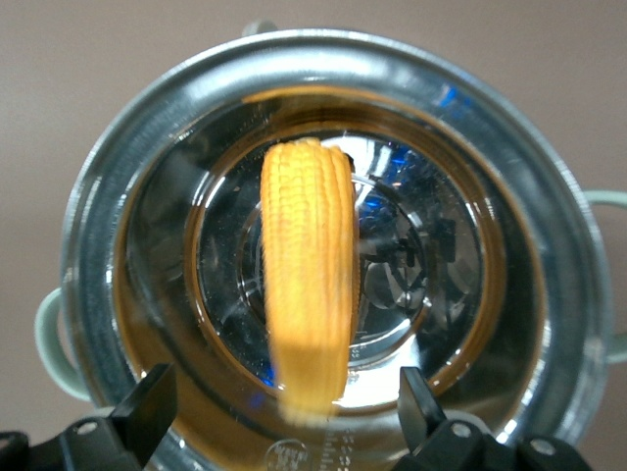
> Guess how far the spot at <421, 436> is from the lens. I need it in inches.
It's about 5 in away.
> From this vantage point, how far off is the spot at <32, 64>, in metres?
Approximately 0.32 m.
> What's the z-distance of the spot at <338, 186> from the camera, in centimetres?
18 cm or so.
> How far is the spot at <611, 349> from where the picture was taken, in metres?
Roughly 0.16 m.
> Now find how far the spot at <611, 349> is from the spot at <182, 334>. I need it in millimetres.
Around 225 mm, point to point.
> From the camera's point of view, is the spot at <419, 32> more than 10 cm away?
yes
